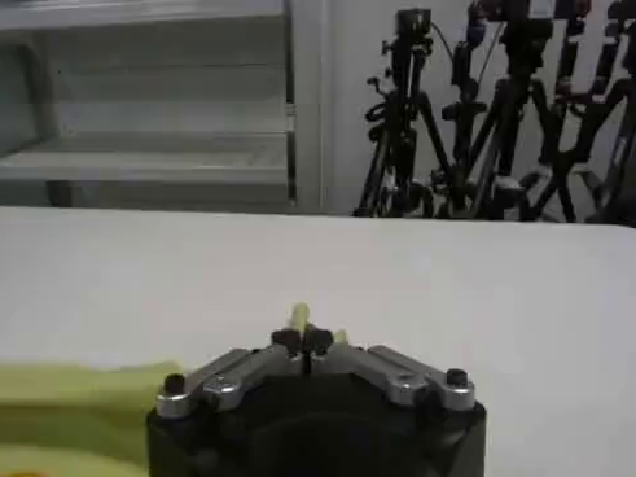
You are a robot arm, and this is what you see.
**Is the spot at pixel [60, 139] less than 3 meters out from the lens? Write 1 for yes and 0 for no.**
1

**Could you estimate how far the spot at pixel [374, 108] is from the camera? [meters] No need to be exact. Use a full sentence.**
As far as I can tell, the spot at pixel [374, 108] is 1.2 meters from the camera.

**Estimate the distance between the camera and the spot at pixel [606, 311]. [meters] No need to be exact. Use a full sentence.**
From the lens, the spot at pixel [606, 311] is about 0.4 meters away.

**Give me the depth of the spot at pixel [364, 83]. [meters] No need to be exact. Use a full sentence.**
The camera sees the spot at pixel [364, 83] at a depth of 1.4 meters.

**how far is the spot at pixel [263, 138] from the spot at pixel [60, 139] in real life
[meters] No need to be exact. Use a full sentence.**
The vector from the spot at pixel [60, 139] to the spot at pixel [263, 138] has a length of 0.7 meters.

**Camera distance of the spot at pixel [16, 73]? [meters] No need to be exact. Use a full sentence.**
The spot at pixel [16, 73] lies at roughly 1.3 meters from the camera.

